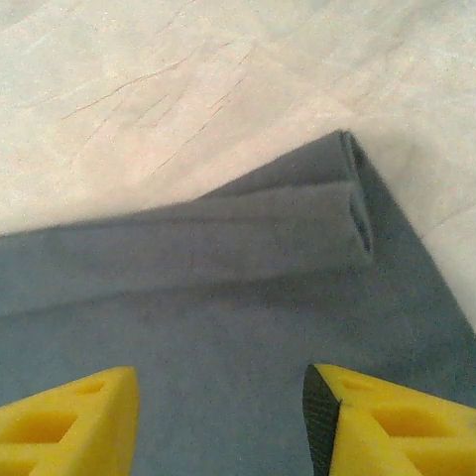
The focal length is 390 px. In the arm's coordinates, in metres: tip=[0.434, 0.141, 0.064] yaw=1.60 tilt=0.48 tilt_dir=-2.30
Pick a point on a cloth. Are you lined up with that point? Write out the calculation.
Cloth: at (217, 293)
Spot straight below the gripper: (271, 318)
Gap right in the image ≈ -0.021 m
Gap up in the image ≈ 0.008 m
Image right, in the arm's axes = (cos(yaw), sin(yaw)) = (cos(1.60), sin(1.60)) = (-0.029, 1.000)
Image up, in the arm's axes = (-sin(yaw), cos(yaw)) = (-1.000, -0.029)
Move = gap right × image right + gap up × image up = -0.021 × (-0.029, 1.000) + 0.008 × (-1.000, -0.029) = (-0.007, -0.021) m
Goal = tip + move = (0.434, 0.141) + (-0.007, -0.021) = (0.427, 0.120) m
Length of the move = √((-0.007)² + (-0.021)²) = 0.022 m
Lined up (within 0.02 m)? 0.022 ≥ 0.02, so no
